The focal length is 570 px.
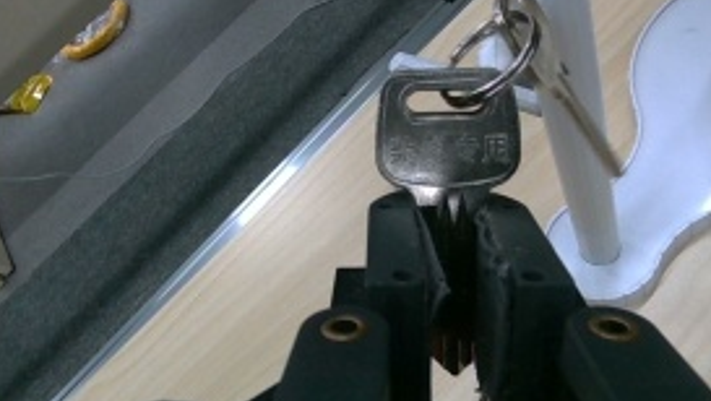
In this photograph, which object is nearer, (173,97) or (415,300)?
(415,300)

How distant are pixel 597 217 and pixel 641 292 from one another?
0.201ft

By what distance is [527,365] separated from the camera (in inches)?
3.10

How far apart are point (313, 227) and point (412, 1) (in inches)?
50.75

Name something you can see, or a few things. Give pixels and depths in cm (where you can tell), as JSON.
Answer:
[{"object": "key ring", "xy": [493, 50]}, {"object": "silver key", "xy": [446, 144], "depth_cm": 11.4}, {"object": "white upright post", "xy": [582, 87], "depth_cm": 16.4}]

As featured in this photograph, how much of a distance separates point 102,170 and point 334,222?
1554 mm

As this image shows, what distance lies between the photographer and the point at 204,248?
1.409 metres

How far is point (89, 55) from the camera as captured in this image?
211.8cm

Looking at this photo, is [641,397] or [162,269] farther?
[162,269]

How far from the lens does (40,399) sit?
141.1 centimetres

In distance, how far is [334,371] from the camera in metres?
0.065

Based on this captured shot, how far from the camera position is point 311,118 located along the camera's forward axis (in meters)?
1.482

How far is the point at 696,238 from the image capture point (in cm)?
28.0

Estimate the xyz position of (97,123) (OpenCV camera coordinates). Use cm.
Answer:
(-82.1, -24.7, 187.7)

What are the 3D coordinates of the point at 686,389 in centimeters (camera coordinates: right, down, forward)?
(3.5, 2.0, 5.8)

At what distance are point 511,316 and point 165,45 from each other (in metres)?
2.044

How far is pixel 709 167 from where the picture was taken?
0.282m

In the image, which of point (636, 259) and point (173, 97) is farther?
point (173, 97)
